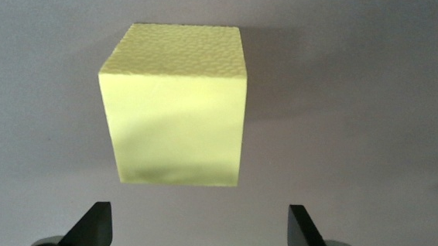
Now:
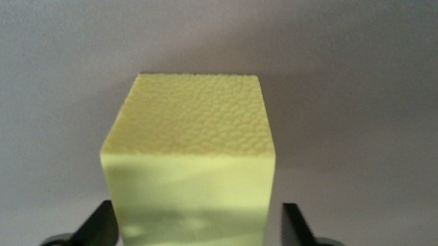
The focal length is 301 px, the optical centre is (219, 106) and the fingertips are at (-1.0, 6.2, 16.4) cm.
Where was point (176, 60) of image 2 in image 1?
[168, 12]
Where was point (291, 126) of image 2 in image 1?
[269, 76]
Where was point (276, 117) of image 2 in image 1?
[254, 67]
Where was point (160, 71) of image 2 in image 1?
[152, 22]
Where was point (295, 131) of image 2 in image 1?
[273, 81]
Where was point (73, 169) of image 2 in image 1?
[72, 115]
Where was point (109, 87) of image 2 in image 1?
[106, 36]
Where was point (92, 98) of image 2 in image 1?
[90, 47]
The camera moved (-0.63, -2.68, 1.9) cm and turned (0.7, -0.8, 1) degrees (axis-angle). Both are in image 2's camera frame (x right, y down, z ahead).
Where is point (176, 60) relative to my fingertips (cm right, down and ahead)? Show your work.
Same point in image 1: (168, 12)
Lens distortion: small
Corrected for the turn = (168, 12) rotated by (-0.7, 0.8, -1) degrees = (171, 17)
Disparity in y = 17 - 60 = -43 px
Pixels from centre = 17 - 106 = -89 px
Depth = (focal length * move down - pixels from centre * move ahead) / disparity = (301 * (-2.68) - (-89) * 1.9) / (-43) = (-806.68 - (-169.1)) / (-43) = -637.58 / (-43) = 14.8 cm
Right of the camera = (x - centre x) * depth / focal length = (176 - 219) * 14.8 / 301 = -2.1 cm
Down from the camera = (y - centre y) * depth / focal length = (60 - 106) * 14.8 / 301 = -2.3 cm
Offset = (right, down, depth) - fingertips = (-2.1, -2.3, 14.8) - (-1.0, 6.2, 16.4) = (-1.1, -8.5, -1.6) cm
Would the fingertips close on that exact spot? no
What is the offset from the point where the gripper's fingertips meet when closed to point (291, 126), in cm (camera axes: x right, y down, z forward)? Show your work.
Same point in image 1: (269, 76)
Lens distortion: small
Corrected for the turn = (269, 76) rotated by (-0.7, 0.8, -1) degrees = (273, 79)
Disparity in y = 79 - 126 = -47 px
Pixels from centre = 79 - 106 = -27 px
Depth = (focal length * move down - pixels from centre * move ahead) / disparity = (301 * (-2.68) - (-27) * 1.9) / (-47) = (-806.68 - (-51.3)) / (-47) = -755.38 / (-47) = 16.1 cm
Right of the camera = (x - centre x) * depth / focal length = (291 - 219) * 16.1 / 301 = 3.9 cm
Down from the camera = (y - centre y) * depth / focal length = (126 - 106) * 16.1 / 301 = 1.1 cm
Offset = (right, down, depth) - fingertips = (3.9, 1.1, 16.1) - (-1.0, 6.2, 16.4) = (4.9, -5.1, -0.3) cm
Would the fingertips close on that exact spot? no
